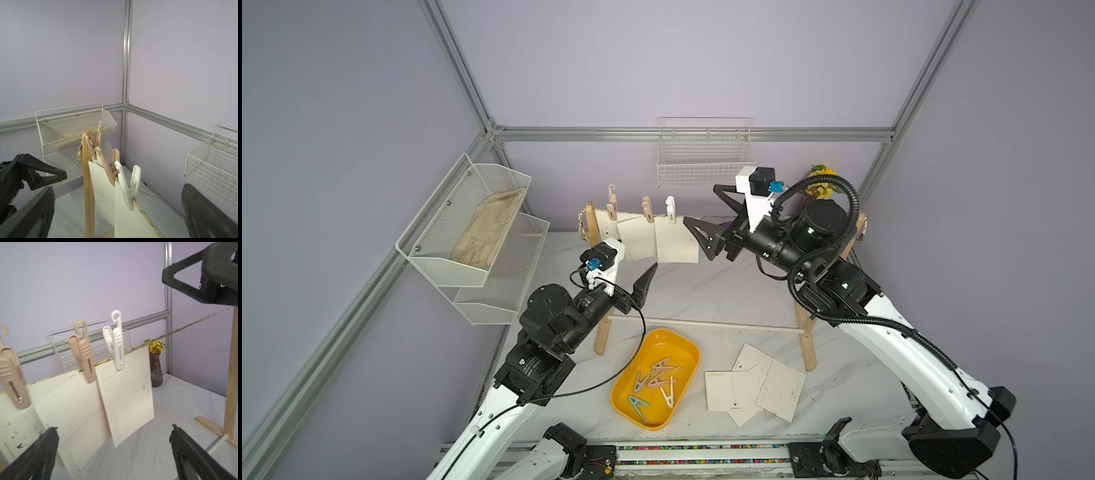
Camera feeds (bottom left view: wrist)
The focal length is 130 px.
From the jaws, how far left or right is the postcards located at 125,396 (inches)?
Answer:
Close to 0.5 inches to the right.
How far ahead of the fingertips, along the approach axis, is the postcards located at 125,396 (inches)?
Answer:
About 3.9 inches.
